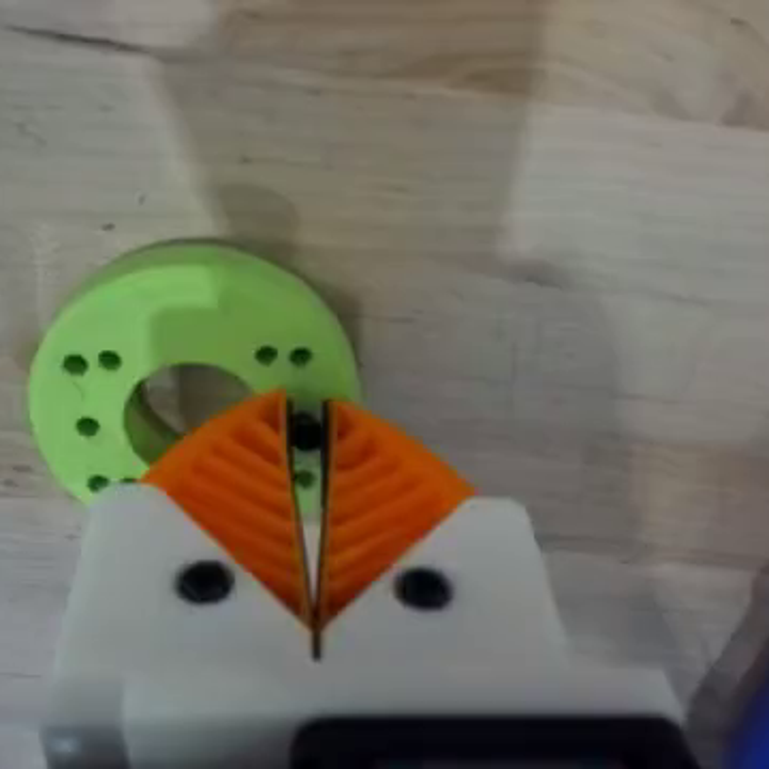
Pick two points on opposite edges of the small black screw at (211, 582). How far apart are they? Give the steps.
Real span ≈ 1.1 cm
Endpoints: (176, 582), (233, 582)
Apparent span = 233 − 176 = 57 px
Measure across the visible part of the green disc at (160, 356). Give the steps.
Real span ≈ 8.0 cm
Endpoints: (30, 405), (319, 298)
Apparent span = √((319 − 30)² + (405 − 298)²) = 308 px
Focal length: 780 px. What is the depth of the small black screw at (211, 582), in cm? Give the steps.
Distance from the camera = focal length × real span / apparent span = 780 × 1.1 / 57 = 15.1 cm
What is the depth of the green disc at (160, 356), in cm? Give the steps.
Distance from the camera = focal length × real span / apparent span = 780 × 8.0 / 308 = 20.3 cm
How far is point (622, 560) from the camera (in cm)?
25.8
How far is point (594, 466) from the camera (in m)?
0.238
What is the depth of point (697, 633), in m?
0.275
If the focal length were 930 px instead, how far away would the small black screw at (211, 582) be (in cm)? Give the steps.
Distance from the camera = focal length × real span / apparent span = 930 × 1.1 / 57 = 17.9 cm
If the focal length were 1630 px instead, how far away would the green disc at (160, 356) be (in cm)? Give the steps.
Distance from the camera = focal length × real span / apparent span = 1630 × 8.0 / 308 = 42.3 cm
